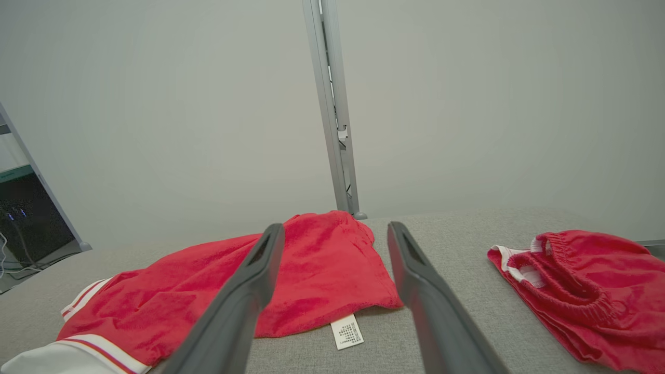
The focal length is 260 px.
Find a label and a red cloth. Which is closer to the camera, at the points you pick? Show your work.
Label: at (347, 334), depth ≈ 23.8 cm
Red cloth: at (589, 289), depth ≈ 20.2 cm
Compare the depths: 20.2 < 23.8
Closer: red cloth
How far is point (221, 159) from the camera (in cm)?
73.8
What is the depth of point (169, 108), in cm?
69.5
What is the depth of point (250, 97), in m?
0.666
